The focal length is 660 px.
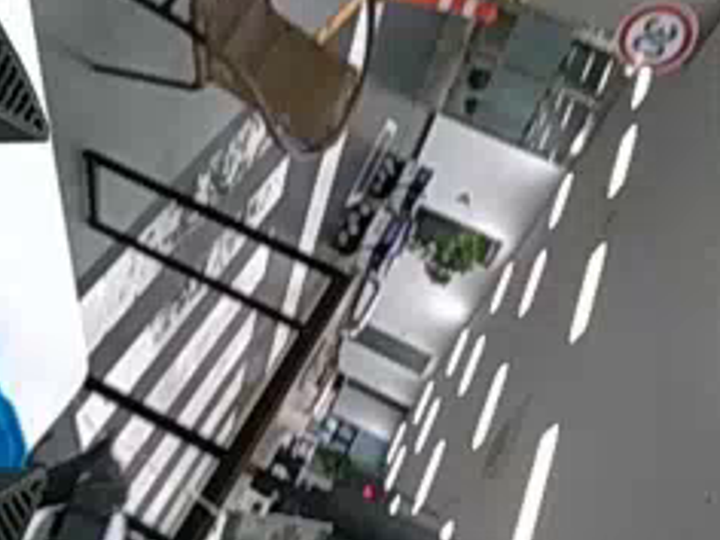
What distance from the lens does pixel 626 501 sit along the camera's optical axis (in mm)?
3846

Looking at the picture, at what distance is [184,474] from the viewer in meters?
5.376

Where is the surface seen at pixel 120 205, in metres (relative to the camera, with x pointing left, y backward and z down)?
(0.923, -2.466, -0.248)

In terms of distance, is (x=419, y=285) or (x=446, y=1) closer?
(x=446, y=1)

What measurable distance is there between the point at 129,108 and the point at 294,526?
152.7 centimetres

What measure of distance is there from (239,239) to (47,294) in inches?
140.79

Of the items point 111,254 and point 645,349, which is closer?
point 111,254

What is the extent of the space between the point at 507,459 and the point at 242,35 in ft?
18.027

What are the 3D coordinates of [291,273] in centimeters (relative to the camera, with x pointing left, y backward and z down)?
(66.4, -623.8, 3.3)

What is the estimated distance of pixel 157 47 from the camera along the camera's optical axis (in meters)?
2.245

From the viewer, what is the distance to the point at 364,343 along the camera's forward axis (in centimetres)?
1047.1

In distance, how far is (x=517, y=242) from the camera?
33.472 ft

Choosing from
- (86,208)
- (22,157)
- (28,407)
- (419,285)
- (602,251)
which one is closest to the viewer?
(22,157)

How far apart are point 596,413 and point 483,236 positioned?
547.0 cm

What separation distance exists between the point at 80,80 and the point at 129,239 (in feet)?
1.898

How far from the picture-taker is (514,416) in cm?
688.8

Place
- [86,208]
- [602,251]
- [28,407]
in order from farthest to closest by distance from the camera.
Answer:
[602,251] → [86,208] → [28,407]

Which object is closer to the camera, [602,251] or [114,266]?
[114,266]

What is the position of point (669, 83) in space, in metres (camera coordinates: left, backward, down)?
(-3.407, -7.918, -2.063)

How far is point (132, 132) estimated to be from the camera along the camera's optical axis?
7.640 feet

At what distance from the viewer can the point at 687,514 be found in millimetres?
3231

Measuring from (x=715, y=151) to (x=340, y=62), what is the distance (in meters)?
4.455

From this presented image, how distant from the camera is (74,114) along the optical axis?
1.943m
